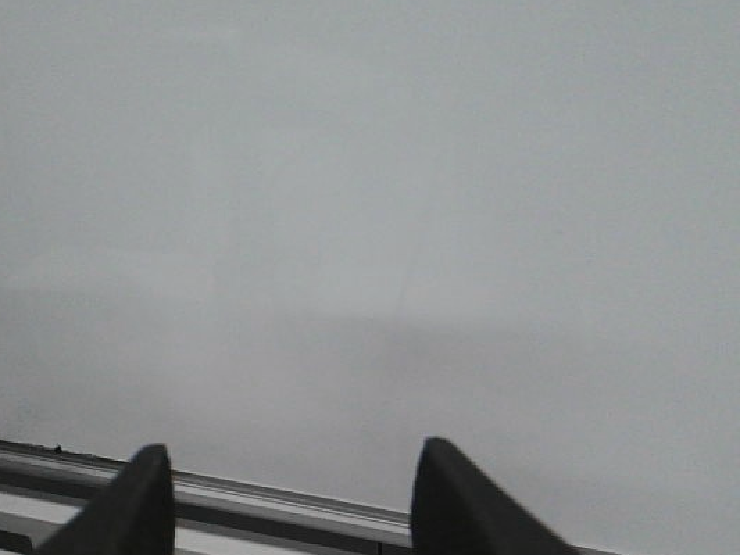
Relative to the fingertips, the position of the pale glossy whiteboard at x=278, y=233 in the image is higher.
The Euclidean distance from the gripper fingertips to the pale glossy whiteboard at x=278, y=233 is 15.8 centimetres.
